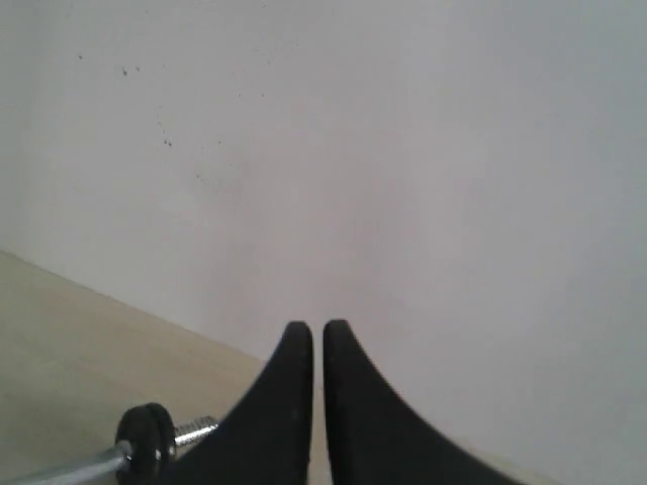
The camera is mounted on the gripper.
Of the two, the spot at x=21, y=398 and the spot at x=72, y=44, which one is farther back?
the spot at x=72, y=44
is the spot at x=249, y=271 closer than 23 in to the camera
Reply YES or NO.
NO
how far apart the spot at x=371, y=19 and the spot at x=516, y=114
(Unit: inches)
9.1 in
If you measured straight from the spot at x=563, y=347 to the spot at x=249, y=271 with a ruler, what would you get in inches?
19.3 in
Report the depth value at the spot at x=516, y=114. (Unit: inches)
25.3 in
